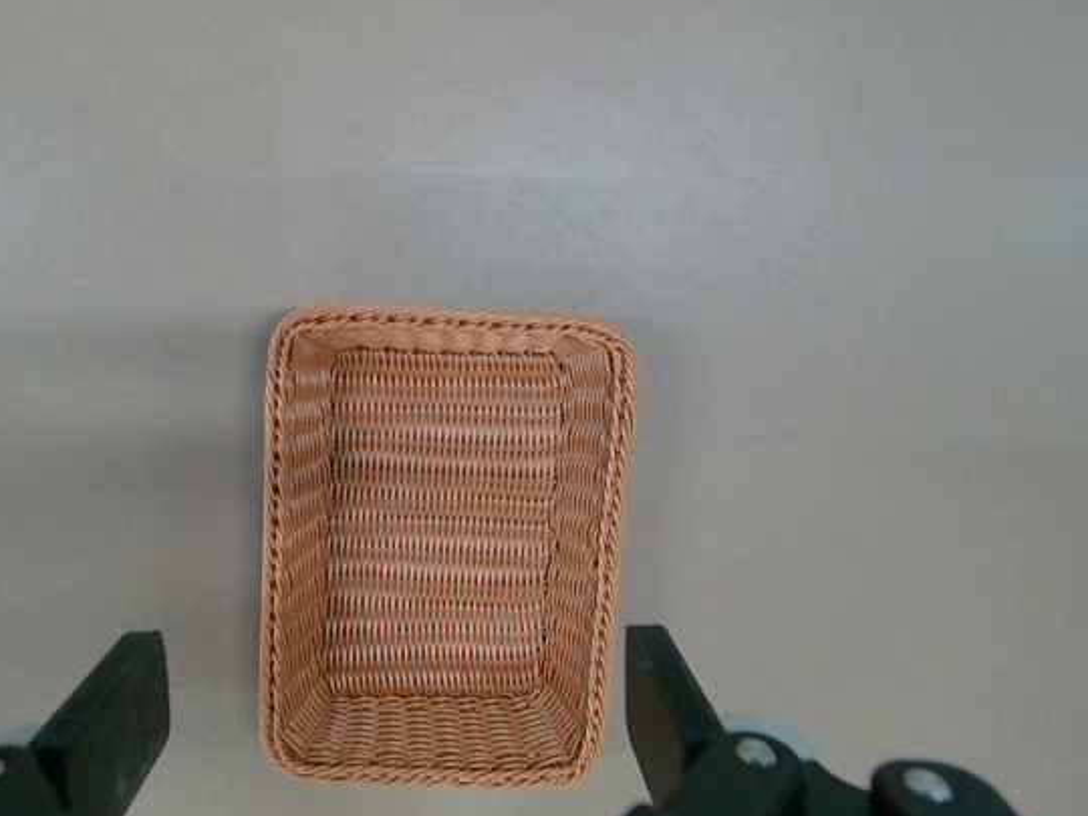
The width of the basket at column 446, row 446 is 24.1 cm.
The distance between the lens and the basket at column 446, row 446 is 57.8 cm.
